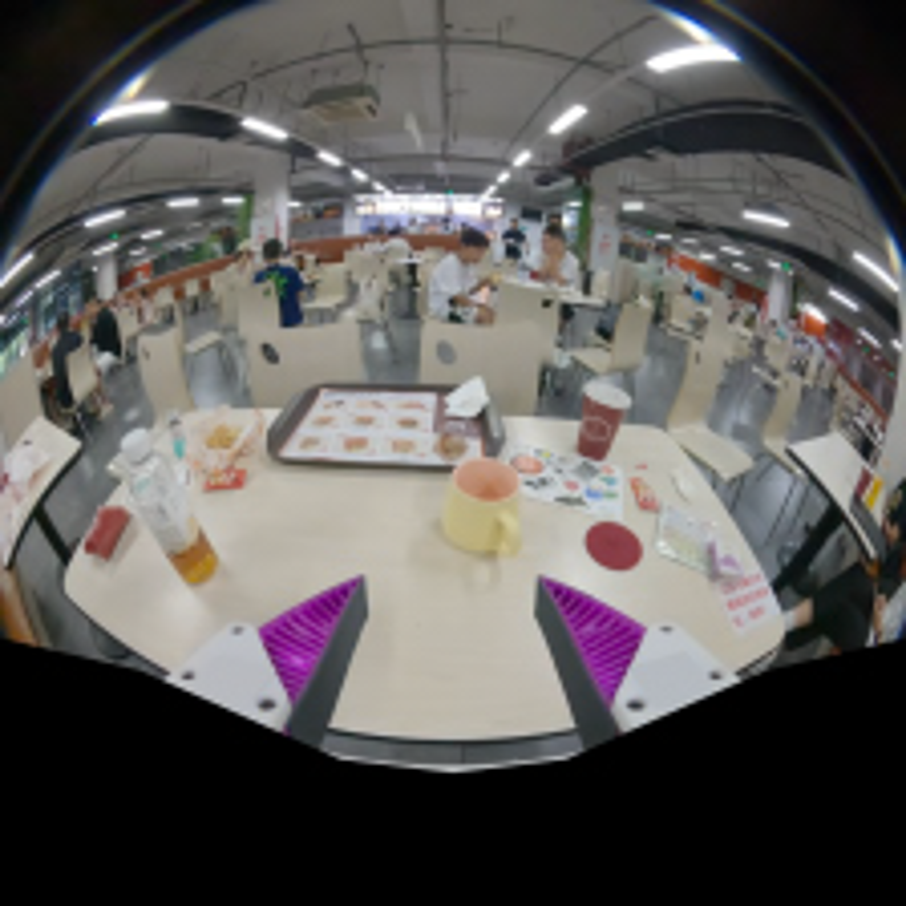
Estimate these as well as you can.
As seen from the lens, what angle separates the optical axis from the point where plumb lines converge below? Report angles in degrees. 55 degrees
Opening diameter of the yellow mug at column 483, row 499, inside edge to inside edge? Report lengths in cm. 8 centimetres
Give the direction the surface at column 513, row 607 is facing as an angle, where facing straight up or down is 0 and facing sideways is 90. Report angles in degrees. 0 degrees
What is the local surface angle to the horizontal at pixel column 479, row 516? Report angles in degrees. 86 degrees
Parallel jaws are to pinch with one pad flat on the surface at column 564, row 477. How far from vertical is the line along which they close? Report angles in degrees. 1 degree
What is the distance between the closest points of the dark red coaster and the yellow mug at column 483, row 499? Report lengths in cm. 11 centimetres
